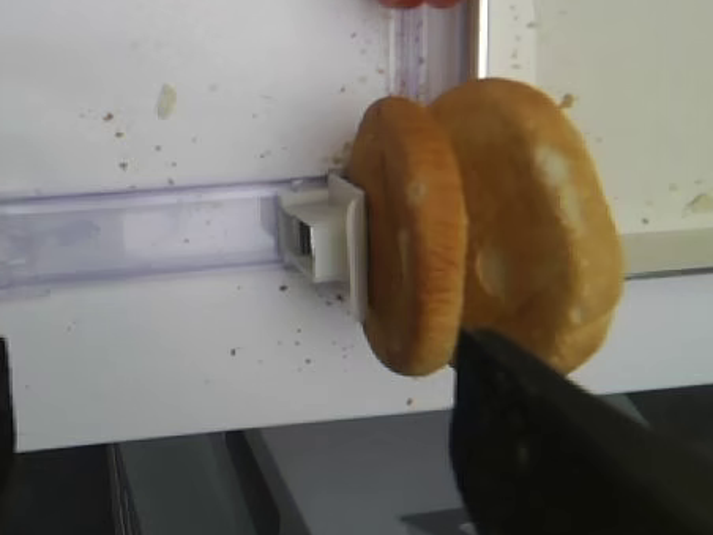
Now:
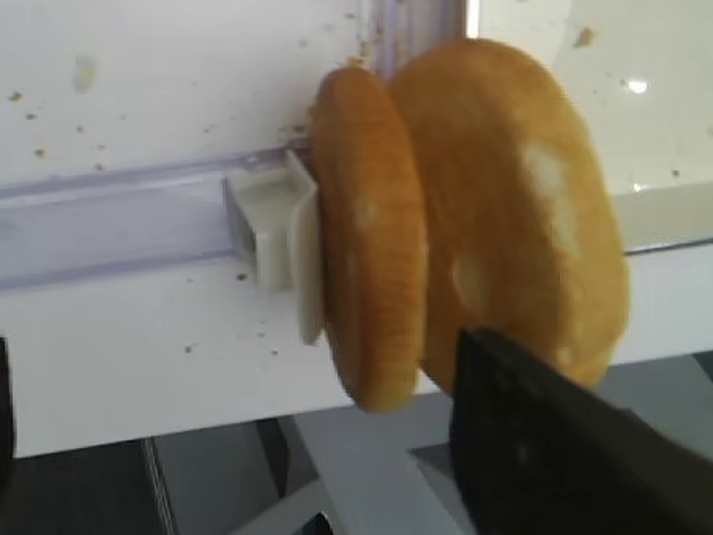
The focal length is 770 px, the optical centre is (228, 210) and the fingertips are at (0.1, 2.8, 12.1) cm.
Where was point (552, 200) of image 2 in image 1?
[561, 188]
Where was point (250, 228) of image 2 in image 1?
[304, 229]
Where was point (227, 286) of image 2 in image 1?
[271, 295]
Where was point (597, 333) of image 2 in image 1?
[600, 296]
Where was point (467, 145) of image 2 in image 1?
[488, 155]
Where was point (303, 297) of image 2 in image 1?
[353, 278]
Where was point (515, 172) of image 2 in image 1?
[529, 170]
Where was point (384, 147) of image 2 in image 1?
[429, 144]
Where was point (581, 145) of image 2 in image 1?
[580, 148]
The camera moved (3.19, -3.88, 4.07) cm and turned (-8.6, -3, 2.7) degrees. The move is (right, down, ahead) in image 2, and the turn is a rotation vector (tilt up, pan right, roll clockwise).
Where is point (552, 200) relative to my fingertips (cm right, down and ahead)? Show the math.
Same point in image 1: (561, 188)
Lens distortion: small
Corrected for the turn = (561, 188) rotated by (8.6, 3, -2.7) degrees = (612, 51)
Disparity in y = 51 − 200 = -149 px
Pixels from centre = 51 − 210 = -159 px
Depth = (focal length × move down − pixels from centre × move ahead) / disparity = (770 × (-3.88) − (-159) × 4.07) / (-149) = (-2987.6 − (-647.13)) / (-149) = -2340.47 / (-149) = 15.7 cm
Right of the camera = (x − centre x) × depth / focal length = (552 − 228) × 15.7 / 770 = 6.6 cm
Down from the camera = (y − centre y) × depth / focal length = (200 − 210) × 15.7 / 770 = -0.2 cm
From the fingertips = (right, down, depth) − fingertips = (6.6, -0.2, 15.7) − (0.1, 2.8, 12.1) = (6.5, -3.0, 3.6) cm
Between the fingers? no
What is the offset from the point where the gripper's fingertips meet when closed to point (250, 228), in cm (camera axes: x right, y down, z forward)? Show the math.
Same point in image 1: (304, 229)
Lens distortion: small
Corrected for the turn = (304, 229) rotated by (8.6, 3, -2.7) degrees = (344, 108)
Disparity in y = 108 − 228 = -120 px
Pixels from centre = 108 − 210 = -102 px
Depth = (focal length × move down − pixels from centre × move ahead) / disparity = (770 × (-3.88) − (-102) × 4.07) / (-120) = (-2987.6 − (-415.14)) / (-120) = -2572.46 / (-120) = 21.4 cm
Right of the camera = (x − centre x) × depth / focal length = (250 − 228) × 21.4 / 770 = 0.6 cm
Down from the camera = (y − centre y) × depth / focal length = (228 − 210) × 21.4 / 770 = 0.5 cm
From the fingertips = (right, down, depth) − fingertips = (0.6, 0.5, 21.4) − (0.1, 2.8, 12.1) = (0.5, -2.3, 9.3) cm
Between the fingers? no
